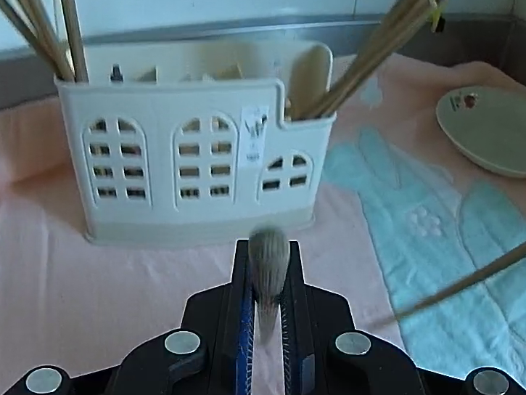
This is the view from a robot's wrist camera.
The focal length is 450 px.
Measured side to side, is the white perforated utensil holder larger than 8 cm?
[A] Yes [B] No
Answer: A
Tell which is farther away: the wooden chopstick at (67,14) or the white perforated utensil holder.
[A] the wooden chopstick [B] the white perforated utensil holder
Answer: B
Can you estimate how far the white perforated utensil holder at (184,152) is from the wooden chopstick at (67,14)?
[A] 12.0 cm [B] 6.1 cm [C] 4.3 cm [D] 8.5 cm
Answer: A
